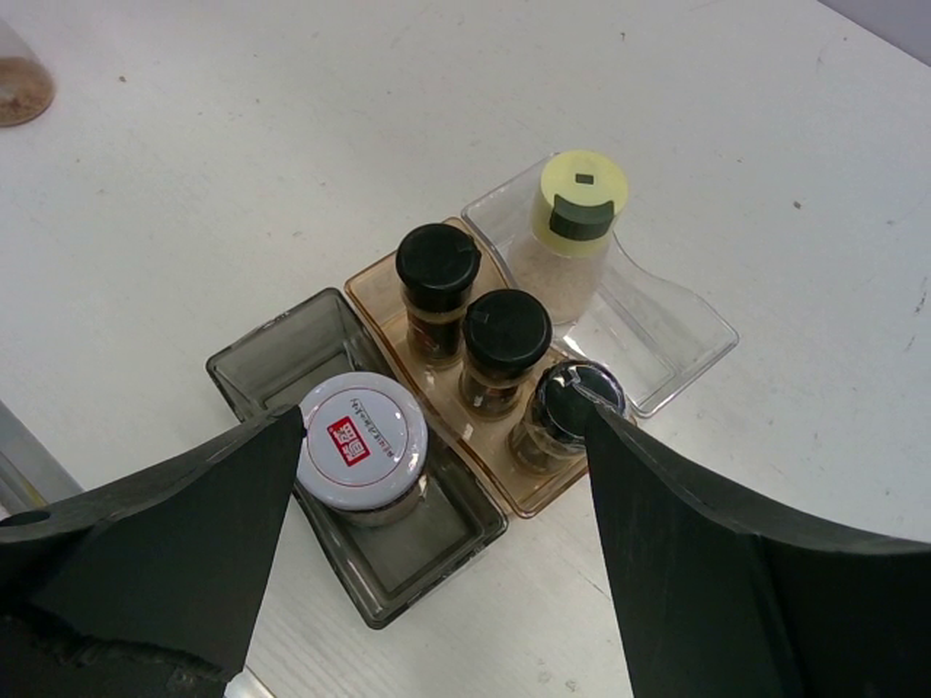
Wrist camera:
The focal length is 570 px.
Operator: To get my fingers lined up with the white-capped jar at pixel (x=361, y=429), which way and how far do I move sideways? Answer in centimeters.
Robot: Should be 4.0cm left.
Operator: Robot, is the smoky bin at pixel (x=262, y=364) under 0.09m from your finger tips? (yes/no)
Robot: No
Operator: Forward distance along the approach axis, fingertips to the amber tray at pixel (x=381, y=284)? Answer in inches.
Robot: 6.4in in the pointing direction.
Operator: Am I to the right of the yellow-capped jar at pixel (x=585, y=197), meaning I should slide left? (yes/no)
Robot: No
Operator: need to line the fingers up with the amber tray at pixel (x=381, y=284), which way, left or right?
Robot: The amber tray at pixel (x=381, y=284)? left.
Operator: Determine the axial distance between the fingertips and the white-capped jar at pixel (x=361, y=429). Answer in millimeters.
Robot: Around 53mm to go.
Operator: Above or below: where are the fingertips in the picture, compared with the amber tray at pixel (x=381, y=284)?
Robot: In the picture, the fingertips are below the amber tray at pixel (x=381, y=284).
